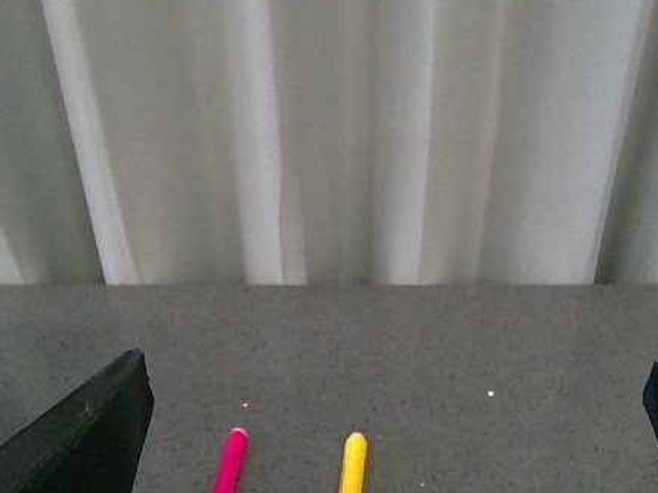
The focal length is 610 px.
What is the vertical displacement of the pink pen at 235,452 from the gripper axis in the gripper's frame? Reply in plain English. Looks like 28.6 centimeters down.
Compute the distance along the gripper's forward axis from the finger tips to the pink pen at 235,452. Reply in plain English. 22.5 centimeters from the fingertips.
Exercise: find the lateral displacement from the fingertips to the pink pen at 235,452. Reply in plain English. Something like 8.4 centimeters left.
